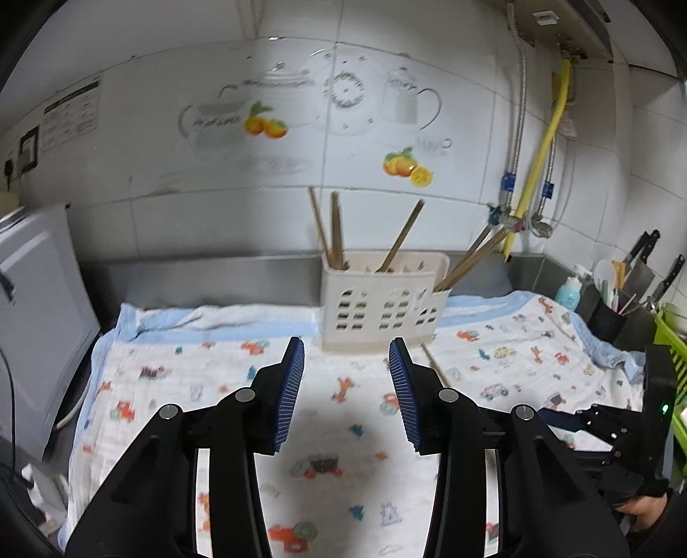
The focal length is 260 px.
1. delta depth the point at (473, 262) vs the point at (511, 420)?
25.3 cm
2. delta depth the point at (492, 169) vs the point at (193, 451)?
40.3 cm
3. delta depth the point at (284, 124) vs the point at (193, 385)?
4.7 cm
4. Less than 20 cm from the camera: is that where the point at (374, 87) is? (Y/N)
N
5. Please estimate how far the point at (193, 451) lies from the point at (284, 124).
40.1 cm
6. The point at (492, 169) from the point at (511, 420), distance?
54.9 cm
